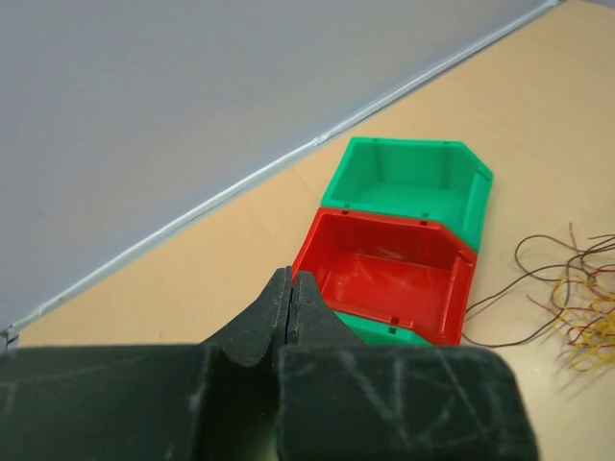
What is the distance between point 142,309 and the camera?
538 mm

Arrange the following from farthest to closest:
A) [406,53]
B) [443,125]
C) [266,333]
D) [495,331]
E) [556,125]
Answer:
[406,53], [443,125], [556,125], [495,331], [266,333]

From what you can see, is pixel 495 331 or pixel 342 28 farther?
pixel 342 28

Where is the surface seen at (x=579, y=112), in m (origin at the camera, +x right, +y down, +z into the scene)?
(0.375, -0.171, 0.517)

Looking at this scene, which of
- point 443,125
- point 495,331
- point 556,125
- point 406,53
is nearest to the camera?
point 495,331

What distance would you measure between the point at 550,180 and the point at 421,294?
8.90 inches

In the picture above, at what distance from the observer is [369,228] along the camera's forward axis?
42.7 centimetres

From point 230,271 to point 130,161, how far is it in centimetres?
21.3

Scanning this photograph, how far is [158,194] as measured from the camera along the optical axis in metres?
0.590

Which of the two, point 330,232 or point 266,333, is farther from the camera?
point 330,232

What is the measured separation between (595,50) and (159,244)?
2.473 ft

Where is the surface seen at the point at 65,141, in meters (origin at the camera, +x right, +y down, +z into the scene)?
(-0.314, -0.121, 0.478)

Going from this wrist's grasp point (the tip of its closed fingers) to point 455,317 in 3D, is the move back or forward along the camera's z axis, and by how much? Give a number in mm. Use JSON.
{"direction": "forward", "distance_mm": 218}

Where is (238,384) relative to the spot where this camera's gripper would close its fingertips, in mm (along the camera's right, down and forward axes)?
(-3, 2, -103)

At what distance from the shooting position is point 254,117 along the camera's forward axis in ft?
1.903

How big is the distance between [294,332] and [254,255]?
45.8 cm

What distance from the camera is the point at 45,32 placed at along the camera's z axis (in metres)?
0.398

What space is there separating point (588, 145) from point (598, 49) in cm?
21.5

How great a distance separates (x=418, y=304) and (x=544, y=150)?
0.922 ft

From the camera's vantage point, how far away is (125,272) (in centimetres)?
59.6

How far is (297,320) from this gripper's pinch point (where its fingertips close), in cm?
5.7

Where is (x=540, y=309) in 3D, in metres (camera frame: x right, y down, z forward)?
(0.238, 0.076, 0.384)

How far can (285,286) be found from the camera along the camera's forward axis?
121mm

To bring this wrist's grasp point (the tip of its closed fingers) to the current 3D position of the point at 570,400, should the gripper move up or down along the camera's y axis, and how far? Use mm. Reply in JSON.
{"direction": "down", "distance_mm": 131}

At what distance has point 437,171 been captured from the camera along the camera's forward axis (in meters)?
0.483

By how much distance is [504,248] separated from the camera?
0.434 m

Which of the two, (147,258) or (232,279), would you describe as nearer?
(232,279)
